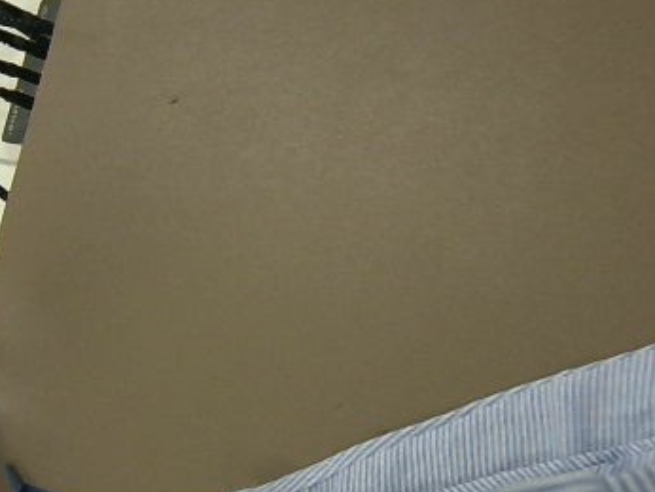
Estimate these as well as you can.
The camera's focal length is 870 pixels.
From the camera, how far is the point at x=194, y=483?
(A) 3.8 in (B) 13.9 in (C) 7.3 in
B
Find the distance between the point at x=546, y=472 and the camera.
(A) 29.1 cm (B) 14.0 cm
A
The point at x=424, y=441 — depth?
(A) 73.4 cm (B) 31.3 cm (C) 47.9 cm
B
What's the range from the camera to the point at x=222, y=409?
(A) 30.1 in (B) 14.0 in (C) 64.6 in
B
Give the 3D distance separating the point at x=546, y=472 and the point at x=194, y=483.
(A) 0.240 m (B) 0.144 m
B
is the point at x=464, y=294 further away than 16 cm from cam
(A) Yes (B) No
A
